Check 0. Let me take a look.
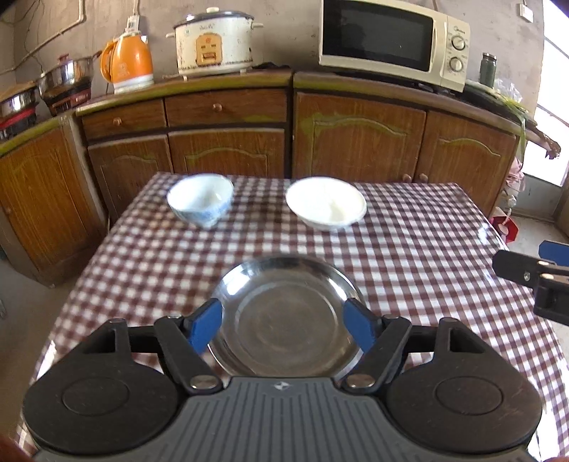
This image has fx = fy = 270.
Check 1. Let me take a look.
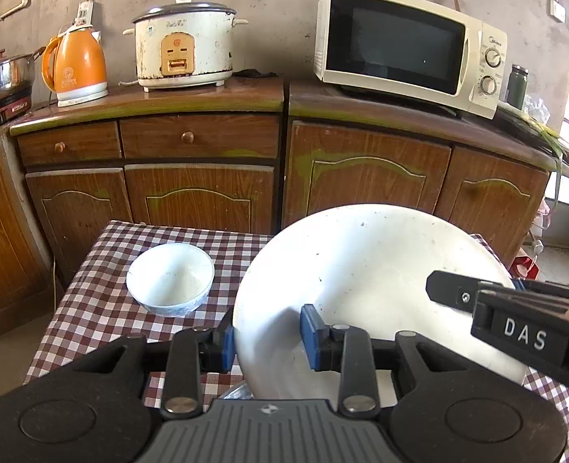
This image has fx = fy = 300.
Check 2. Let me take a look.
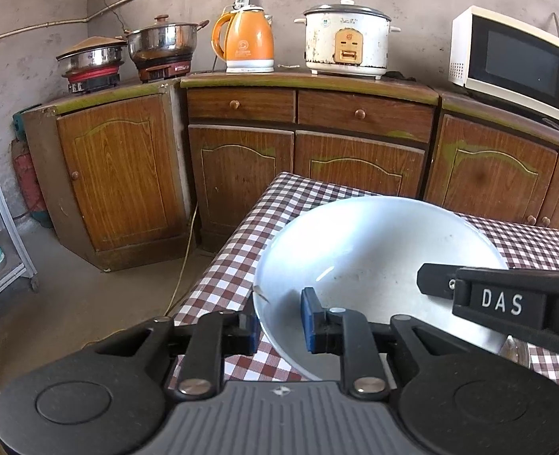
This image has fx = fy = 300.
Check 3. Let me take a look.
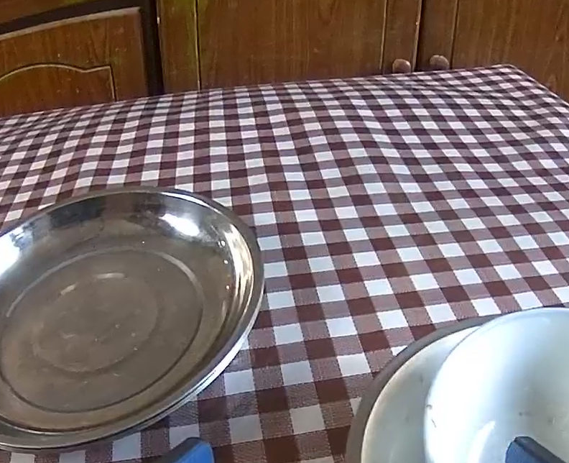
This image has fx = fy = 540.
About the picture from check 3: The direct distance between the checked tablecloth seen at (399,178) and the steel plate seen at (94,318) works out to 11 inches.
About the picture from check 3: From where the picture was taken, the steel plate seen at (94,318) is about 13 inches away.
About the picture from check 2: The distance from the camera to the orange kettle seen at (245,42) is 33 inches.
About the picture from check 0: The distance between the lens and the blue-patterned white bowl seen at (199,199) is 21 inches.
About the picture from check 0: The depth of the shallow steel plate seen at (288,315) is 14 inches.
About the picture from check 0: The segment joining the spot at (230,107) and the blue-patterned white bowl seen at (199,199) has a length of 13 inches.
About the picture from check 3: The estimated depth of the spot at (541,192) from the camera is 17 inches.
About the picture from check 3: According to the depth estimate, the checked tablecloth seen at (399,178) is 18 inches from the camera.
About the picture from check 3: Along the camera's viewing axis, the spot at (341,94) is 24 inches out.
